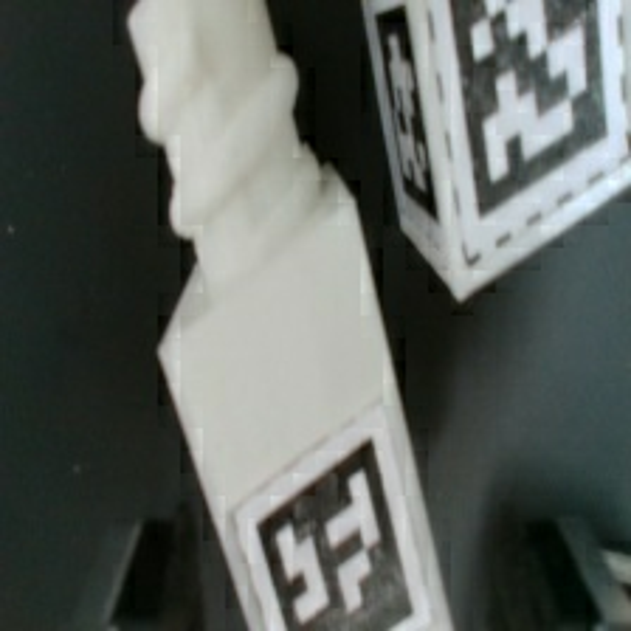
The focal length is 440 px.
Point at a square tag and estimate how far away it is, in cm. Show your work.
Position in the image: (330, 545)
Edges: (246, 554), (408, 516)
Size in the image = √((408 − 246)² + (554 − 516)²) = 166 px
Physical size ≈ 2.6 cm
Distance from the camera = focal length × physical size ÷ size in the image = 440 × 2.6 ÷ 166 = 6.9 cm
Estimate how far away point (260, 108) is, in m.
0.067
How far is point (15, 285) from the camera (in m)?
0.089
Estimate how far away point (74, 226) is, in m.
0.088
